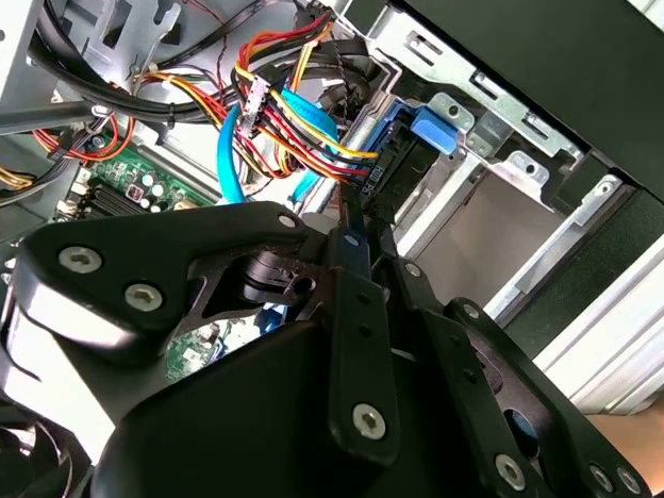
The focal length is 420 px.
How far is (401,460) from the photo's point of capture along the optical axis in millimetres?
70

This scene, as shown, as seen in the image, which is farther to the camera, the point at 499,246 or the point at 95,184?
the point at 95,184

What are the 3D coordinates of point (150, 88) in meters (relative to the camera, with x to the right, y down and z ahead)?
(-0.126, -0.112, 0.291)

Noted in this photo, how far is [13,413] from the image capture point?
325 millimetres

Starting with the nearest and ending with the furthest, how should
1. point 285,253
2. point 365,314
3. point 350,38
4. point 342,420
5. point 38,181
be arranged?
point 342,420 < point 365,314 < point 285,253 < point 350,38 < point 38,181

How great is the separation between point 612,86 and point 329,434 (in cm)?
13.3

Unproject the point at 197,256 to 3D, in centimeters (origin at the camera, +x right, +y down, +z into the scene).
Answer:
(-2.7, 0.2, 8.4)

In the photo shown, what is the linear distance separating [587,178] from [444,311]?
7.3cm

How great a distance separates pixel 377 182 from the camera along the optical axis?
0.163 meters

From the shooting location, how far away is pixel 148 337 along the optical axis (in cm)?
6.6

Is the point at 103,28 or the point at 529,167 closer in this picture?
the point at 529,167

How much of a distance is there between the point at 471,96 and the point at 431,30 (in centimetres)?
2.9

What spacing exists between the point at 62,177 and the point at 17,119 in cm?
11.0

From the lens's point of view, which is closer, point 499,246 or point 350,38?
point 499,246

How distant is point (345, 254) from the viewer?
11.2 cm

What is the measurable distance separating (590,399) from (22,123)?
0.474 m

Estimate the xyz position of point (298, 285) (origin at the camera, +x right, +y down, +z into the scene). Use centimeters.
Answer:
(-0.9, 1.0, 11.4)

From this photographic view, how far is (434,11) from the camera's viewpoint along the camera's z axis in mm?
122

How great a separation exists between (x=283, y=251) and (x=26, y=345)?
5.7cm

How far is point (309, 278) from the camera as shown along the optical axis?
0.372 feet

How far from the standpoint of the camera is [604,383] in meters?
0.374

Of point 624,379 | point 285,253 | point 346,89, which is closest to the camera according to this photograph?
point 285,253

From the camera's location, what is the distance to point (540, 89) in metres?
0.129
